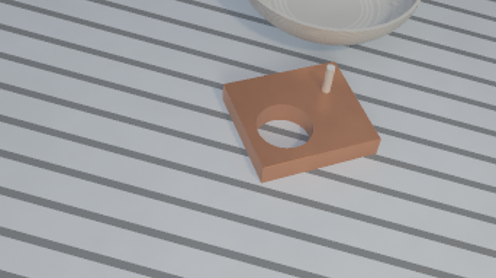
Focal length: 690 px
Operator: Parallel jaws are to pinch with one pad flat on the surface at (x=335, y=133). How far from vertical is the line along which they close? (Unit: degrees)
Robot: 0 deg
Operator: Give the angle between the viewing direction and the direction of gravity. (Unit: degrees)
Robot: 40 deg
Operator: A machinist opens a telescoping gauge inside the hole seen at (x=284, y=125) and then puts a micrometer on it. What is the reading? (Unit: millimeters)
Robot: 41 mm
